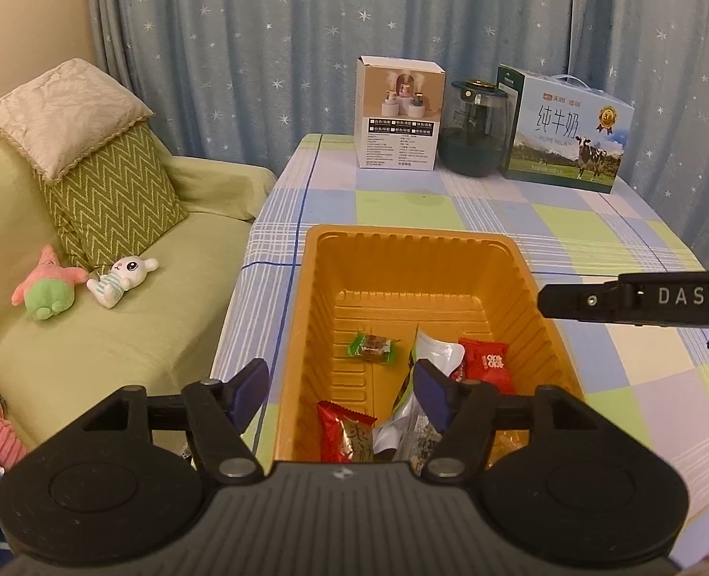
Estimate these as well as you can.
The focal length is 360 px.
Which object, the surface at [168, 244] or the surface at [517, 372], has more distance to the camera? Answer: The surface at [168, 244]
I'd like to know how much farther the surface at [363, 454] is than the surface at [556, 403] from where the camera is. Answer: 0.138 m
distance from camera to the surface at [426, 312]? Answer: 0.359 m
farther from camera: the surface at [573, 303] or the surface at [593, 164]? Answer: The surface at [593, 164]
How far is the surface at [573, 303] away from the surface at [168, 244]? Answer: 1.036 m
Say how far the surface at [363, 454] is from the surface at [593, 164]. Answer: 0.690 m
